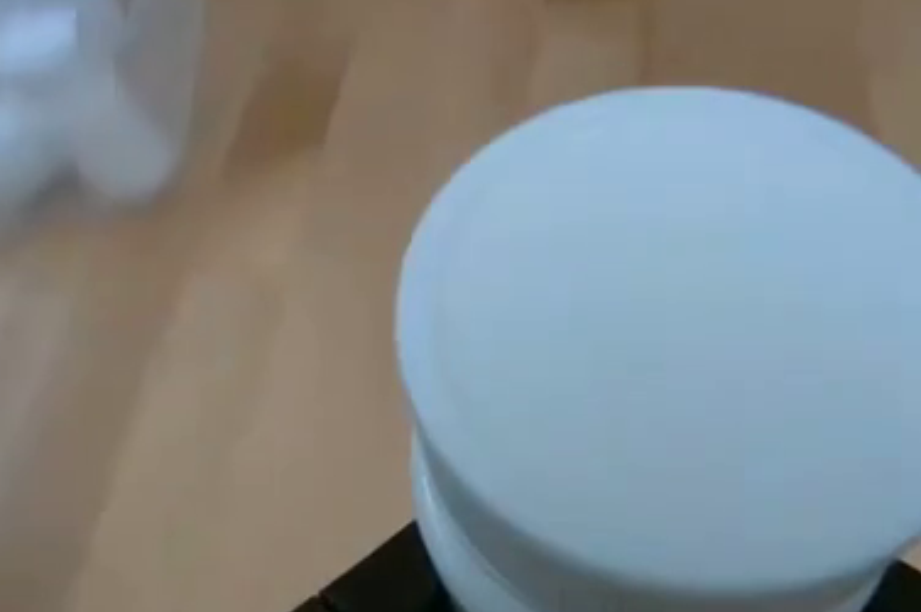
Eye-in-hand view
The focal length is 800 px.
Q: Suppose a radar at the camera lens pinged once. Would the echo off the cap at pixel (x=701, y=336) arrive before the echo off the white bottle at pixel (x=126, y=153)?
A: yes
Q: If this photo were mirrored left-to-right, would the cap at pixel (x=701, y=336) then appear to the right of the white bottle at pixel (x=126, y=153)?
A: no
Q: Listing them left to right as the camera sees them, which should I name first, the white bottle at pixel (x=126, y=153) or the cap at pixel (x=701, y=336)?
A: the white bottle
